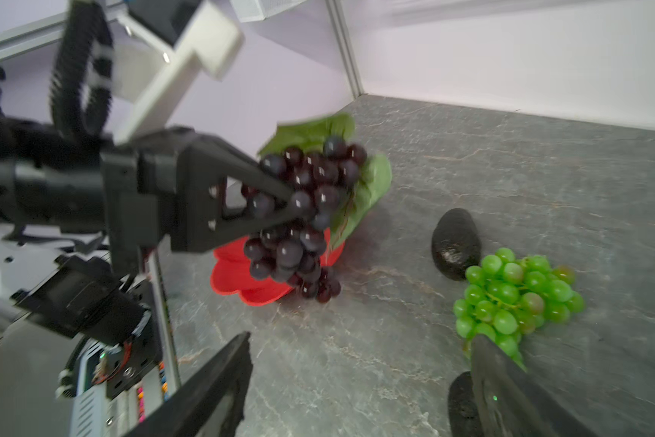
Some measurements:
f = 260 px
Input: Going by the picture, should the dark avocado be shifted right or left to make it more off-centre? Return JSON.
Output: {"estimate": "right"}
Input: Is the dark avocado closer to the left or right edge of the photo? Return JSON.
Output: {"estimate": "right"}
